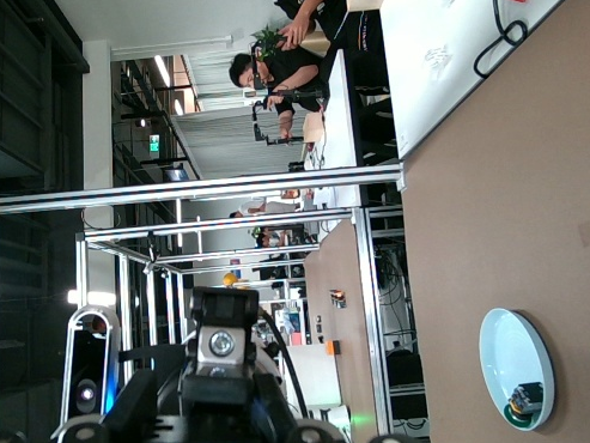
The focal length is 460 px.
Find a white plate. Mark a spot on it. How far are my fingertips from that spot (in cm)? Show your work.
Where the fingertips would meet: pixel (208, 398), depth ≈ 16.4 cm
White plate: pixel (514, 352), depth ≈ 73.7 cm
Forward = object depth - fingertip depth = 73.7 - 16.4 = 57.3 cm
Right of the fingertips ≈ 45.2 cm
Down from the fingertips ≈ 13.8 cm
Distance = √(forward² + right² + down²) = √(57.3² + 45.2² + 13.8²) = 74.3 cm
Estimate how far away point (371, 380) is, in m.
1.881
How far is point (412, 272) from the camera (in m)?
1.237
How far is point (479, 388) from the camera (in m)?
0.892
